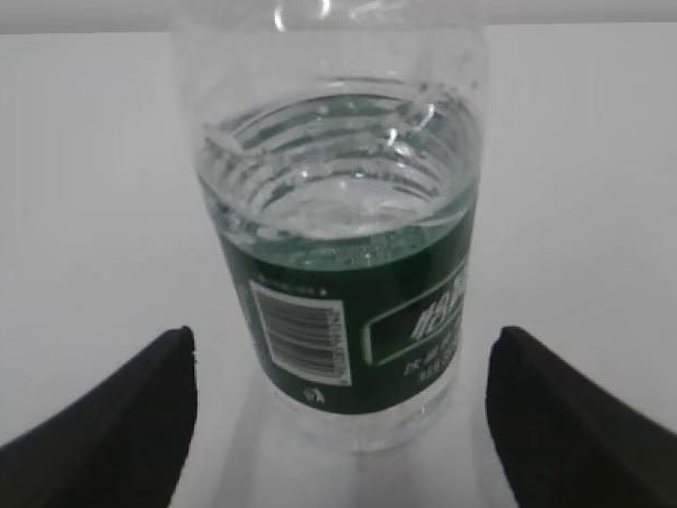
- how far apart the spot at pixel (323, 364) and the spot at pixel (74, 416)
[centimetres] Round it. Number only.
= 6
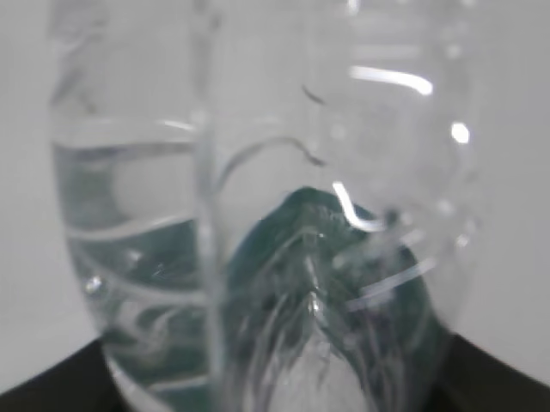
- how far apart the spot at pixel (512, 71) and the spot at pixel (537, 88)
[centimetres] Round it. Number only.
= 2
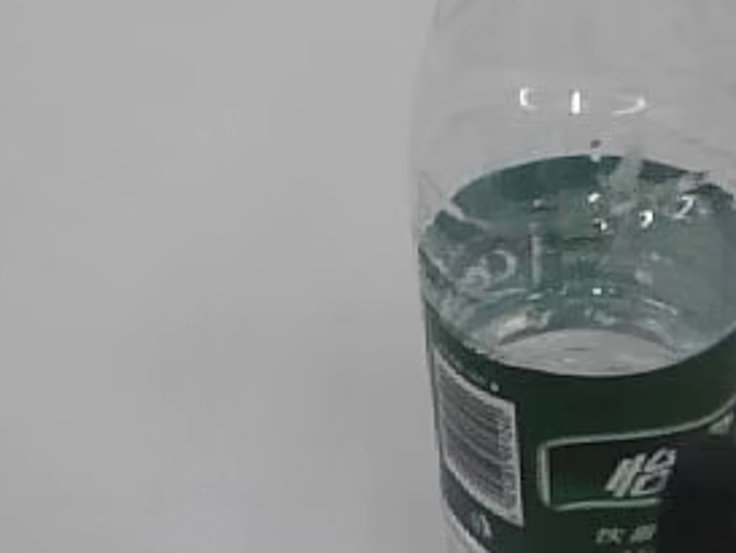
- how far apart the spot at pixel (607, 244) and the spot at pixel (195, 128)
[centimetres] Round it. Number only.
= 24
